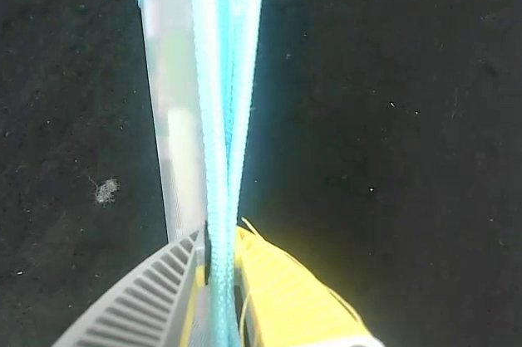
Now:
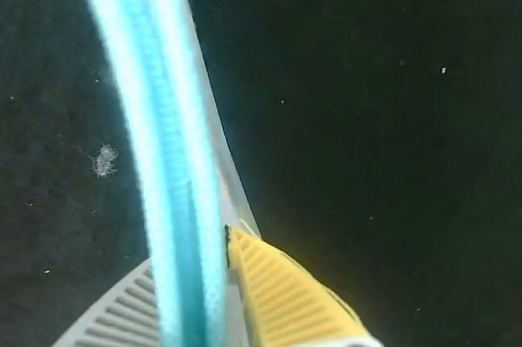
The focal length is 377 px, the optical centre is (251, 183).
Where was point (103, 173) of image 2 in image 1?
[101, 200]
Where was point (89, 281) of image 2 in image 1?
[55, 290]
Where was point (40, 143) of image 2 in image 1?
[57, 162]
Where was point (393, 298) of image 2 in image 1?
out of view
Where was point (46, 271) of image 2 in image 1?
[20, 272]
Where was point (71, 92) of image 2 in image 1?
[98, 130]
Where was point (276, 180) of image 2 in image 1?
hidden
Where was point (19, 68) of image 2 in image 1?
[62, 100]
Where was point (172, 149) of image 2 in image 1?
[210, 210]
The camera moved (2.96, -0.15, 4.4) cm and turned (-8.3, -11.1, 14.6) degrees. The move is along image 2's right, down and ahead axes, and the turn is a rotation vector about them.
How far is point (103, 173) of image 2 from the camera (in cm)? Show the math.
Match in image 1: (101, 200)
Lens distortion: small
Without the rotation = (101, 200) rotated by (8.3, 11.1, -14.6) degrees = (182, 173)
Parallax in x = 182 - 103 = 79 px
Pixels from centre = 182 - 251 = -69 px
Depth = (focal length * move right - pixels from centre * move ahead) / parallax = (377 * 2.96 - (-69) * 4.4) / 79 = (1115.92 - (-303.6)) / 79 = 1419.52 / 79 = 18.0 cm
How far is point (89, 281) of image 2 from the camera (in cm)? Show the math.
Match in image 1: (55, 290)
Lens distortion: small
Without the rotation = (55, 290) rotated by (8.3, 11.1, -14.6) degrees = (167, 260)
Parallax in x = 167 - 89 = 78 px
Pixels from centre = 167 - 251 = -84 px
Depth = (focal length * move right - pixels from centre * move ahead) / parallax = (377 * 2.96 - (-84) * 4.4) / 78 = (1115.92 - (-369.6)) / 78 = 1485.52 / 78 = 19.0 cm
